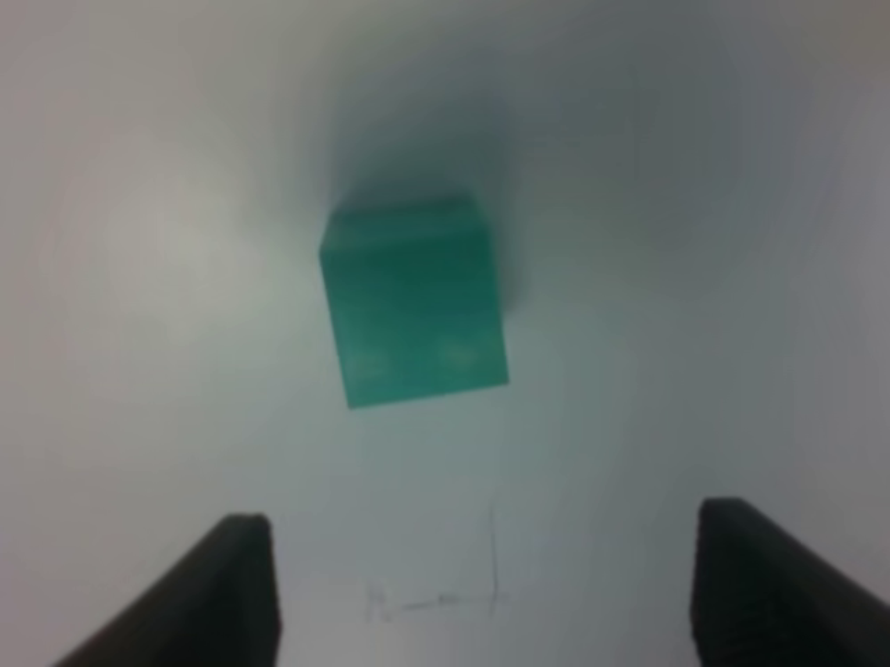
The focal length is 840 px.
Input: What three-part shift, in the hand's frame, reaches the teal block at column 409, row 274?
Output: It needs 9 mm to the left, 11 mm up and 88 mm forward.
